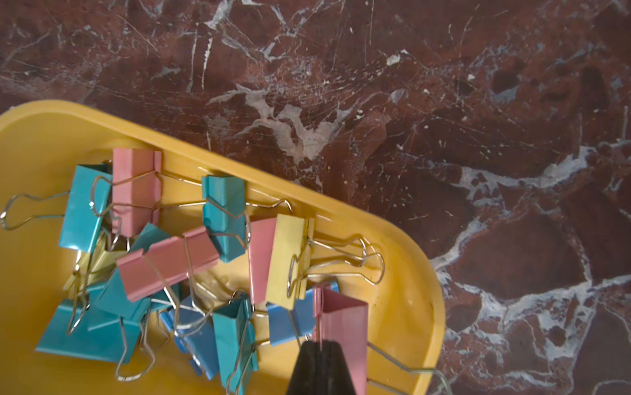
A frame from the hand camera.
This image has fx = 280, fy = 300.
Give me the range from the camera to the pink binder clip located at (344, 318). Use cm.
11.1
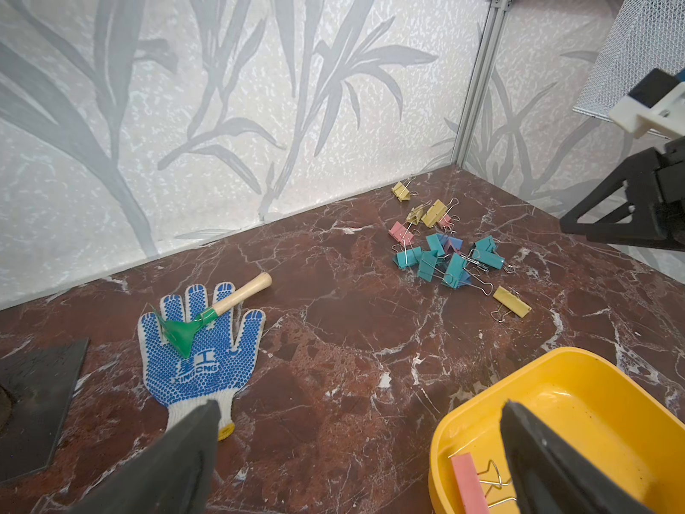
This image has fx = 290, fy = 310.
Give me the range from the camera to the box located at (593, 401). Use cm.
31.6
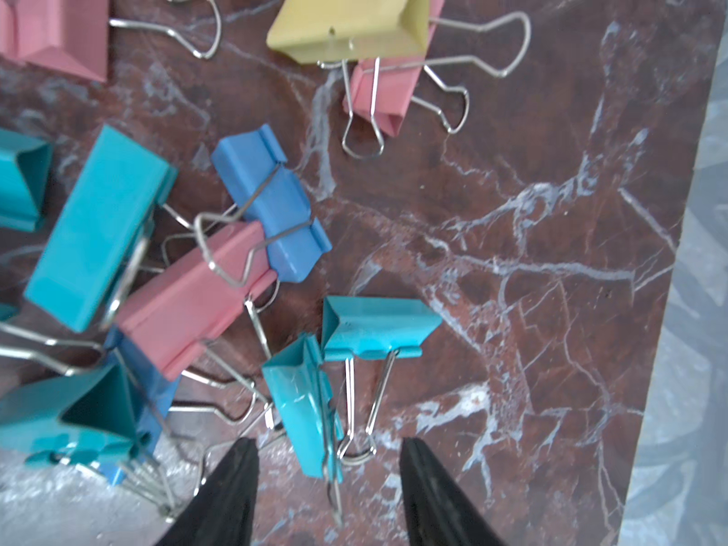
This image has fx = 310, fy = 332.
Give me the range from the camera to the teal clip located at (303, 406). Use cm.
11.5
